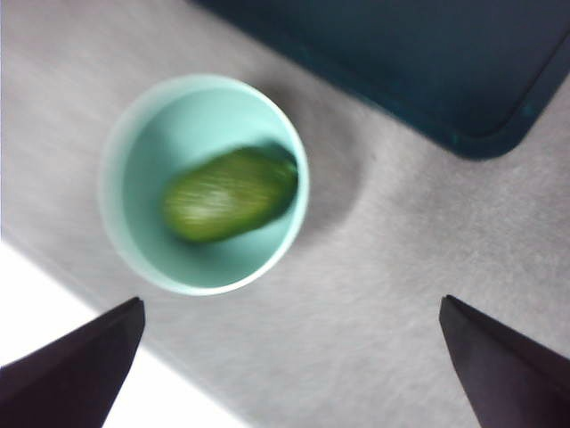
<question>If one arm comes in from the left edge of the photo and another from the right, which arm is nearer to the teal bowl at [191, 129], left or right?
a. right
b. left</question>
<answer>b</answer>
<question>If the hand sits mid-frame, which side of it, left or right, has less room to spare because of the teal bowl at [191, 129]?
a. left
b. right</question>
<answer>a</answer>
